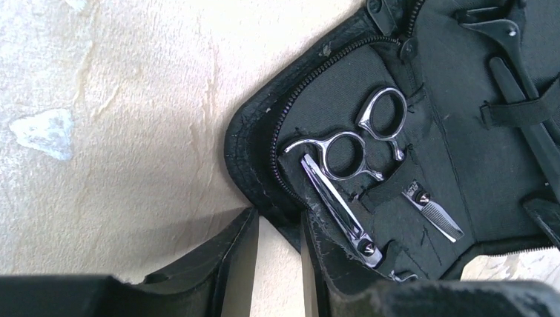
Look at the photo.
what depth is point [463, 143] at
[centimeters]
18.7 centimetres
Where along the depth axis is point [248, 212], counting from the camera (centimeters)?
13.4 centimetres
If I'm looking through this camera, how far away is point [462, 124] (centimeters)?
18.1 centimetres
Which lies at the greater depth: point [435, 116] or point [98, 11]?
point [435, 116]
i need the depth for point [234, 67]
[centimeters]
12.5 centimetres
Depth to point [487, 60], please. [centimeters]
16.5 centimetres
